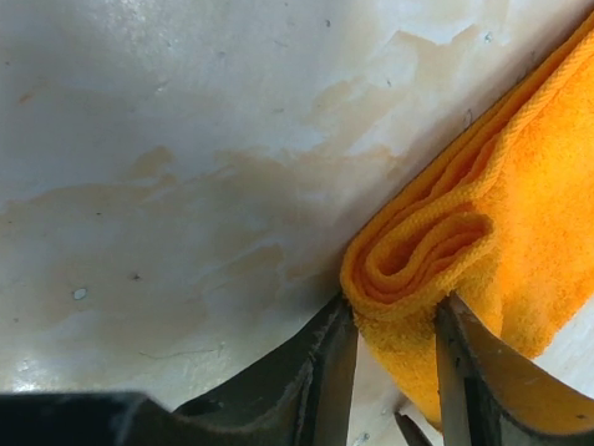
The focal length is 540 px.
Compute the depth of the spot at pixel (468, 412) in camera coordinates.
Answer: 0.075 meters
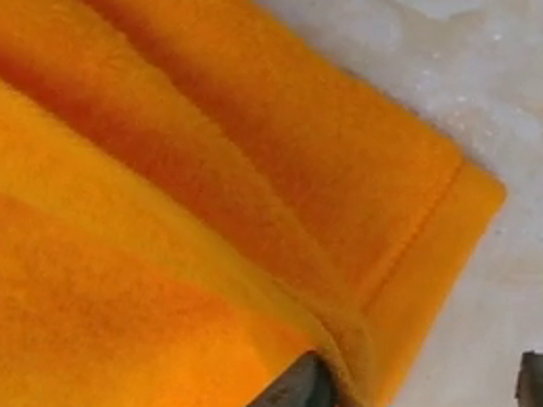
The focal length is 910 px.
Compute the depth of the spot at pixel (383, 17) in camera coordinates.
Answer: 0.210 meters
